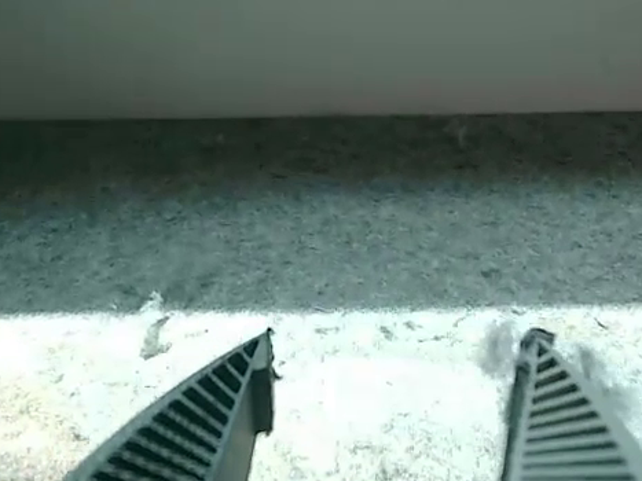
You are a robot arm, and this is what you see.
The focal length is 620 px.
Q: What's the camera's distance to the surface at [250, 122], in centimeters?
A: Roughly 48.1 cm from the viewpoint.
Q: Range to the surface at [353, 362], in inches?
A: The depth is 12.0 in.
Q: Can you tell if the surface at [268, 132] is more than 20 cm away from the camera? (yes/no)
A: yes
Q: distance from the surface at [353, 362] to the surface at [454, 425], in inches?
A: Around 2.2 in.
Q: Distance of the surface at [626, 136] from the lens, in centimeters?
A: 46.6 cm.
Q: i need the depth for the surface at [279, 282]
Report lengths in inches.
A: The depth is 13.7 in.
